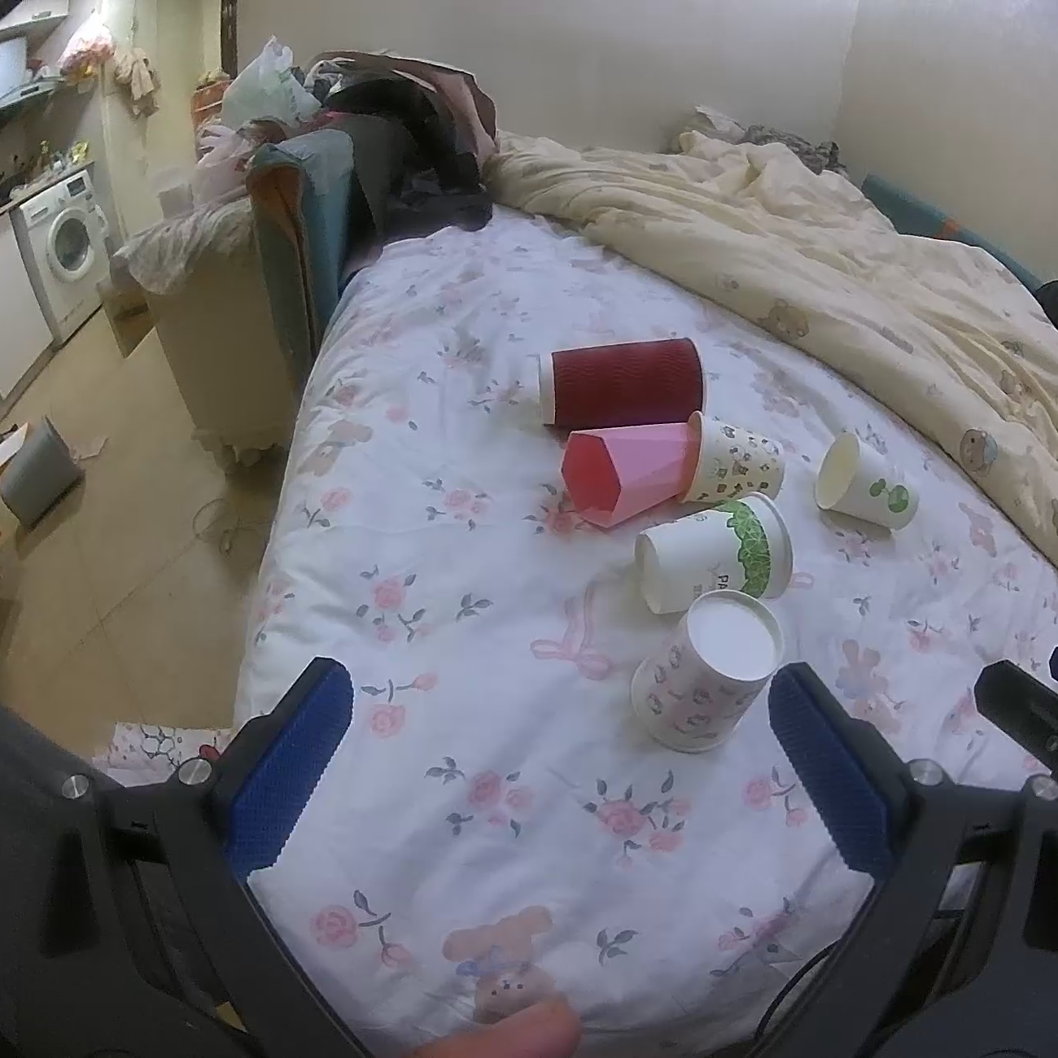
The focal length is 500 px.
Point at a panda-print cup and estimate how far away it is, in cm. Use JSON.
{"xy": [698, 684], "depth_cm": 22.0}
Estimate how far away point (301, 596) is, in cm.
26.6
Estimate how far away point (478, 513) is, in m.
0.344
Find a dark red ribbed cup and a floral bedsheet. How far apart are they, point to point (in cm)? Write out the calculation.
Dark red ribbed cup: pixel (639, 383), depth ≈ 37.6 cm
Floral bedsheet: pixel (495, 842), depth ≈ 20.3 cm
Difference in the image plane ≈ 27.7 cm
Depth difference = 37.6 − 20.3 = 17.3 cm
Total distance = √(difference in the image plane² + depth difference²) = √(27.7² + 17.3²) = 32.7 cm
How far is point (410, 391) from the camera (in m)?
0.411
